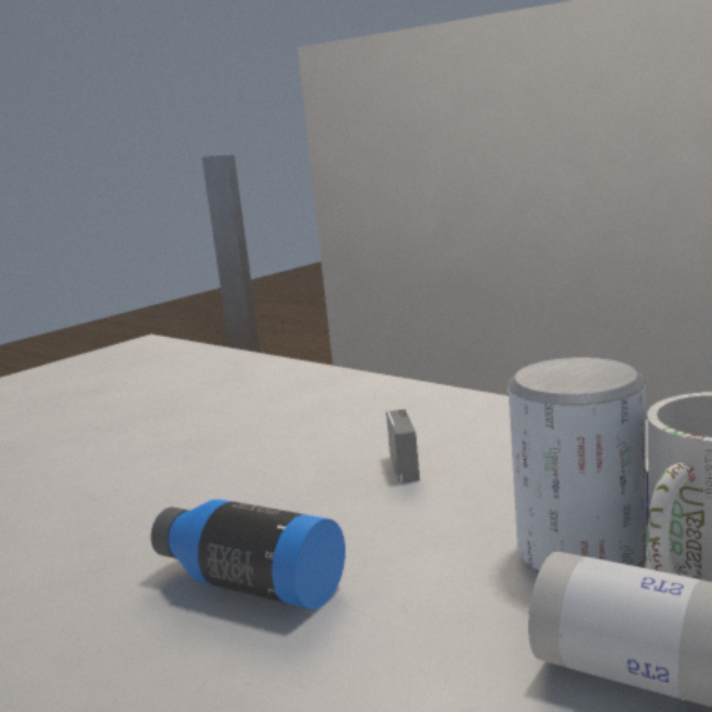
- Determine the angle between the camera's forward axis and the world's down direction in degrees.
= 75
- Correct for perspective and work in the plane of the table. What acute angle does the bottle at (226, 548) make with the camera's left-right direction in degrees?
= 31
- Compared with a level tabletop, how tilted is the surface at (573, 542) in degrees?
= 90
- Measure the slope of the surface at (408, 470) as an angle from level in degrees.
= 90
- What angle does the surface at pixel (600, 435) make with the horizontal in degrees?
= 90
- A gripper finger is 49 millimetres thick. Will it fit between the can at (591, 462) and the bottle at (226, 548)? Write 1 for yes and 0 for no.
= 1
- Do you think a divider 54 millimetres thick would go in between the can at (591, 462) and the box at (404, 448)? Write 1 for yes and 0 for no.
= 1
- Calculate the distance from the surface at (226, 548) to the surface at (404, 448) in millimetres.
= 181
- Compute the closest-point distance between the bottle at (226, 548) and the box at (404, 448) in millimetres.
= 130
